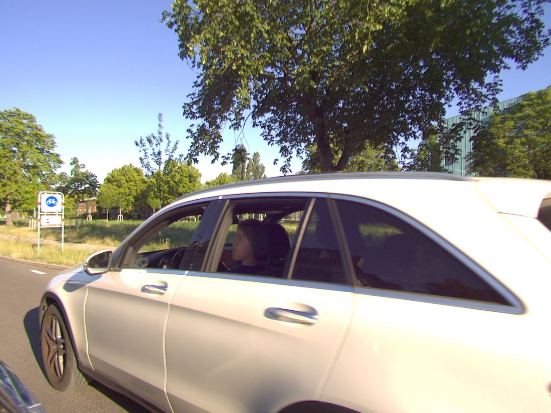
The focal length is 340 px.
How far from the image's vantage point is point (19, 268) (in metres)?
9.24

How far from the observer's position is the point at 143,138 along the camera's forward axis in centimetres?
1636

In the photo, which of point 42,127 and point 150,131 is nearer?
point 150,131

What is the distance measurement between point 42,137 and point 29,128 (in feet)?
7.54

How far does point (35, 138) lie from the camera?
35.7 meters

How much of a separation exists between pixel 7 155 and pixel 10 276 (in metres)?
32.9

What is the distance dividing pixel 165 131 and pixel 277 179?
16128 mm

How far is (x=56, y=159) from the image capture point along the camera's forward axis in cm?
3731

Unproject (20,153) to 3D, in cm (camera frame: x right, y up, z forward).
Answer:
(-2628, 528, 3559)

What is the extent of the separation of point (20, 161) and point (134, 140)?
2822cm

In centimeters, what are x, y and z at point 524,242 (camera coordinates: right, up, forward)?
(153, -22, 210)

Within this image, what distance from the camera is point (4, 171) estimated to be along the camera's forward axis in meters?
36.3

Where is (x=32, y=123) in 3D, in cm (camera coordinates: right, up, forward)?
(-2597, 862, 3691)

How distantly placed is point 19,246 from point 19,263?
5.02 metres

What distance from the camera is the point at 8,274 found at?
27.8 feet

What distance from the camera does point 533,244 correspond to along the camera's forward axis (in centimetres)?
204

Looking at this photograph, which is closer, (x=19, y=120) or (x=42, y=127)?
(x=19, y=120)

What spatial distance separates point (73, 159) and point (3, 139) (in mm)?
17065

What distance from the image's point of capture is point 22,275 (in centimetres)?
820

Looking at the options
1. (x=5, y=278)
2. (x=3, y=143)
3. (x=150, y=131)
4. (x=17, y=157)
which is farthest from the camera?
(x=17, y=157)

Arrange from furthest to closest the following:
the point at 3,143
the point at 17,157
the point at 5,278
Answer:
the point at 17,157
the point at 3,143
the point at 5,278

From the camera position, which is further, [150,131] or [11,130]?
[11,130]

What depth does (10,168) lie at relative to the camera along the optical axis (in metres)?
33.6
